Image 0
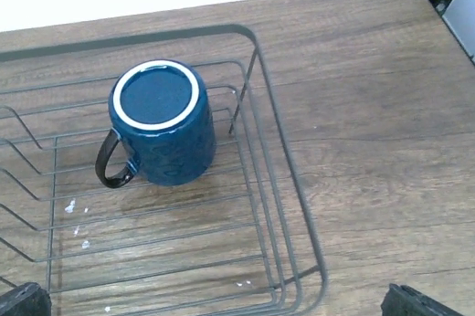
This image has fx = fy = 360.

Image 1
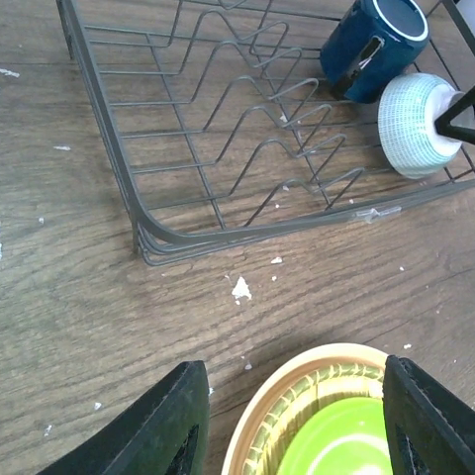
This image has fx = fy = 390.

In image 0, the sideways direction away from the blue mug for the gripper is right.
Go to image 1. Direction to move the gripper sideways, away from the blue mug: left.
